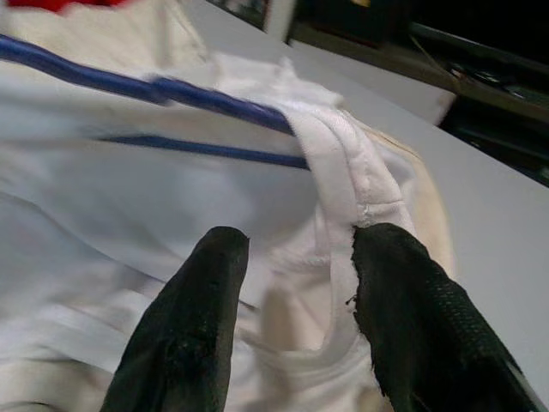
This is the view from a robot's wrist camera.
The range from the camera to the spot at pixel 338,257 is 3.8 inches.
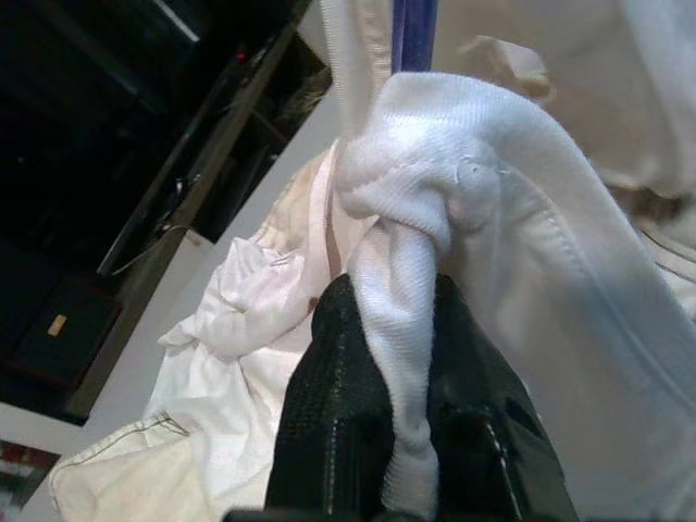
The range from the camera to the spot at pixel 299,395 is 2.5 inches.
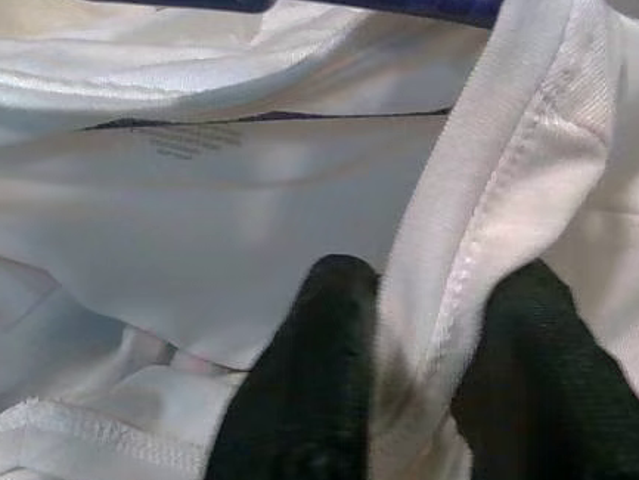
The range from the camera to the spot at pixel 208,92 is 4.1 inches.
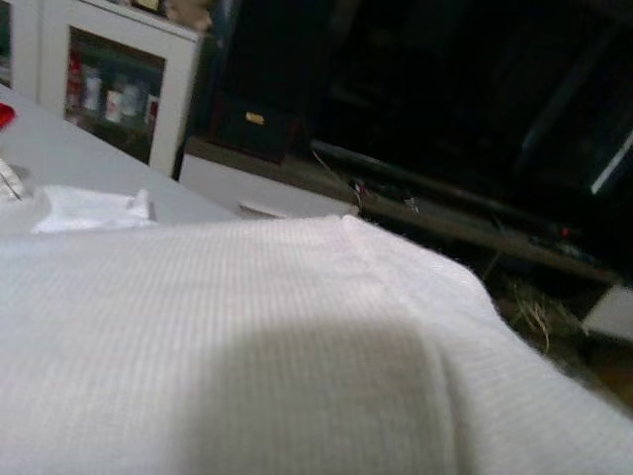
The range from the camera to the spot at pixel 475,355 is 3.6 inches.
